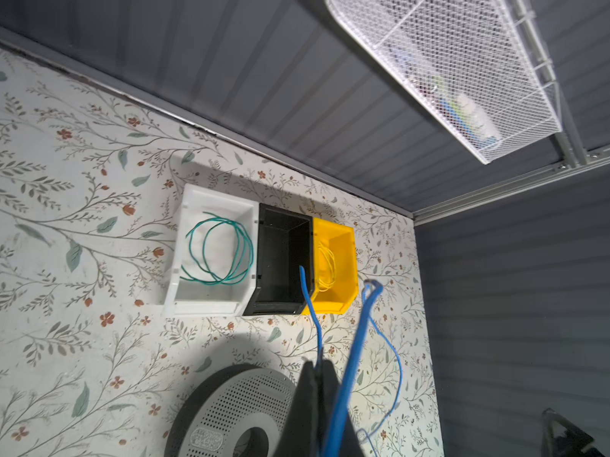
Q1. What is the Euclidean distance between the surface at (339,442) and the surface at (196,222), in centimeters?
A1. ~42.5 centimeters

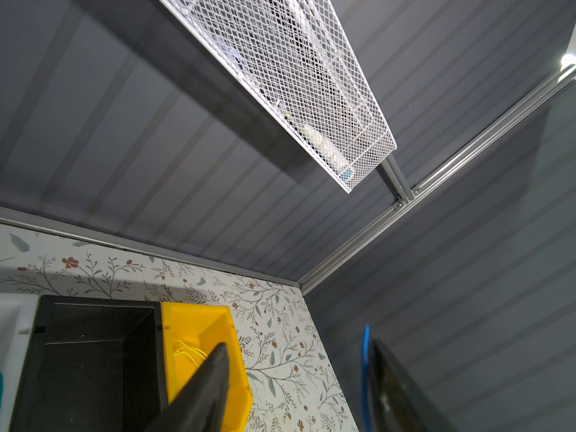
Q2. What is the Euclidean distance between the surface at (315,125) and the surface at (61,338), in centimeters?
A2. ~41.4 centimeters

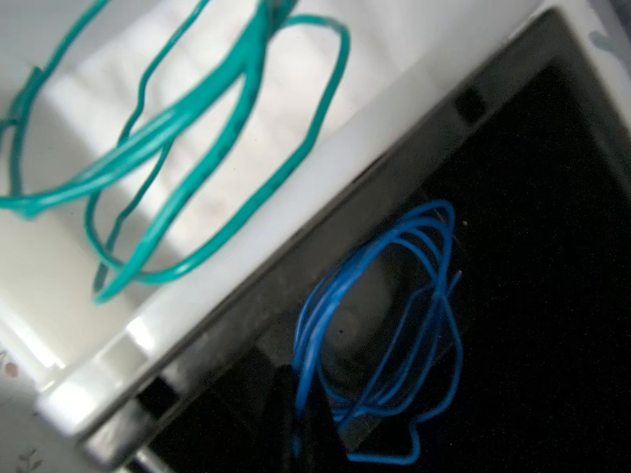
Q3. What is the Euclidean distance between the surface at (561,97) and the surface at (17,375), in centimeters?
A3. ~22.3 centimeters

